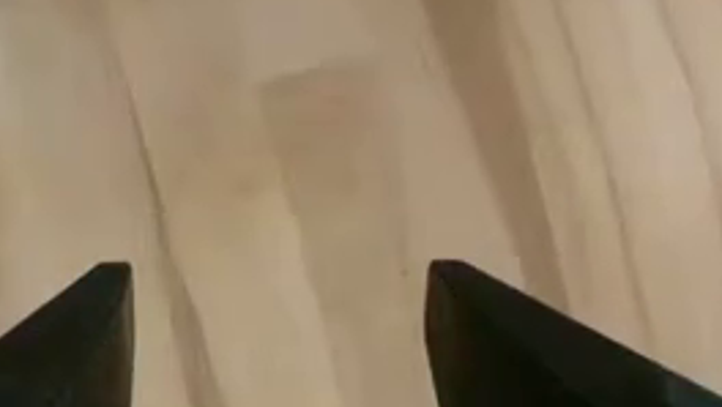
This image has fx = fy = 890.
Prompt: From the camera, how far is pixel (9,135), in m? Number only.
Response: 0.313

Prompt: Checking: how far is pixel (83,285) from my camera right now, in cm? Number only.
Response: 9.4

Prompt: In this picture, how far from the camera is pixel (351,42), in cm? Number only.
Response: 33.4

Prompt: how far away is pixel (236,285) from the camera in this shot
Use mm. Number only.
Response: 336

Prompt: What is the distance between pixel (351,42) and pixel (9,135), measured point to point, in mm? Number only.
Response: 133

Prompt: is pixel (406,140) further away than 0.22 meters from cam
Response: Yes

